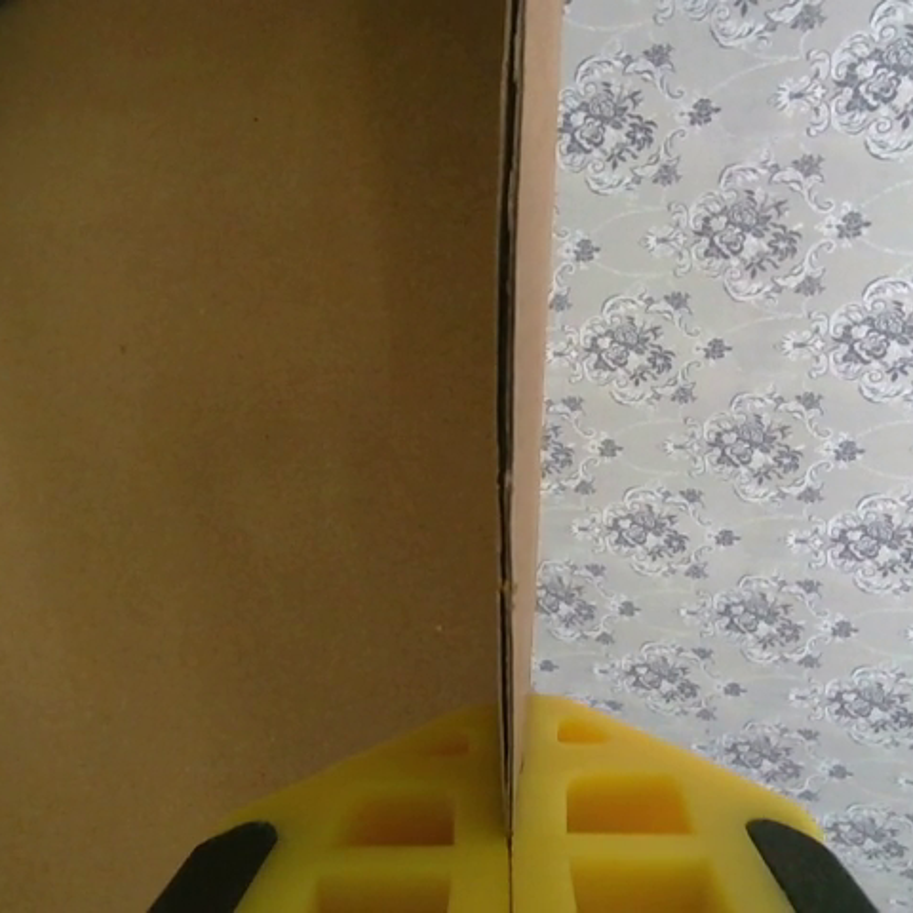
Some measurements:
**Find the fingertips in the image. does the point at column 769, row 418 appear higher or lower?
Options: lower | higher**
higher

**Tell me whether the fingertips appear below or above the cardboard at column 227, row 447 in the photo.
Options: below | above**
below

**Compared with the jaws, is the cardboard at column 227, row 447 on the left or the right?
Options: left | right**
left

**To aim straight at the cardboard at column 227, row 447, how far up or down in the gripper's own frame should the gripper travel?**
up by 1.4 centimeters

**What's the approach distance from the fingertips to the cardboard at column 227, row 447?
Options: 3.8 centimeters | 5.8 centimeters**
5.8 centimeters

